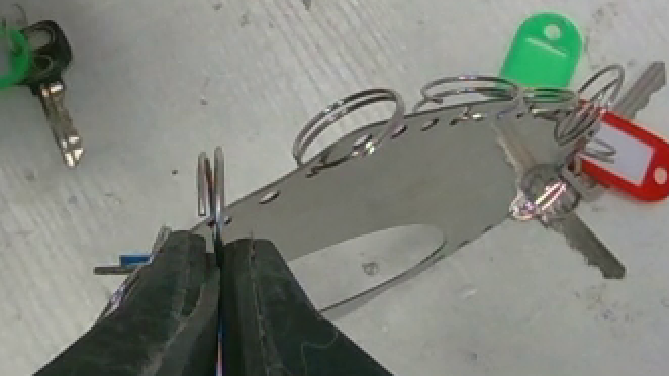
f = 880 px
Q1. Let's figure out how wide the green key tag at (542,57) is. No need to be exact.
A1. 2 cm.

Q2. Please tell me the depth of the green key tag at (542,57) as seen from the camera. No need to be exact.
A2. 30 cm.

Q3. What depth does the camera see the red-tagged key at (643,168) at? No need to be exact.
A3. 29 cm.

